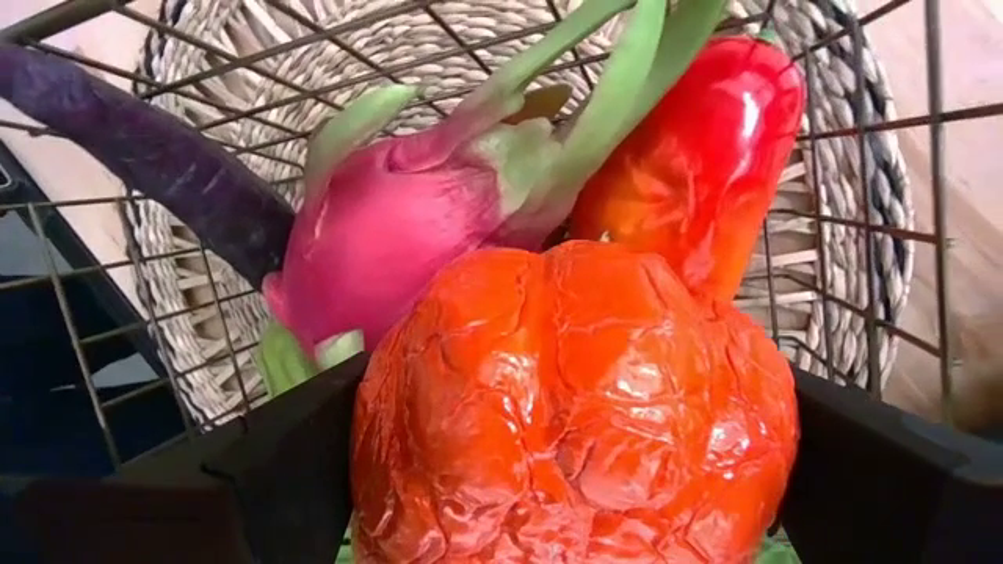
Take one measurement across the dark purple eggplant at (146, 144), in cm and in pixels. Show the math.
Physical size ≈ 2.5 cm
Edges: (121, 180), (170, 113)
Size in the image = √((170 - 121)² + (180 - 113)²) = 83 px
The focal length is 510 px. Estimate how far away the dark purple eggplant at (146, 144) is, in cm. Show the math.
Distance from the camera = focal length · physical size / size in the image = 510 · 2.5 / 83 = 15.4 cm
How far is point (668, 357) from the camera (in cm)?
7.1
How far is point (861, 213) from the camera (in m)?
0.186
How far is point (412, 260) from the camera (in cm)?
14.8
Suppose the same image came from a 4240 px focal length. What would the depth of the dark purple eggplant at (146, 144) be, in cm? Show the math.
Distance from the camera = focal length · physical size / size in the image = 4240 · 2.5 / 83 = 127.7 cm
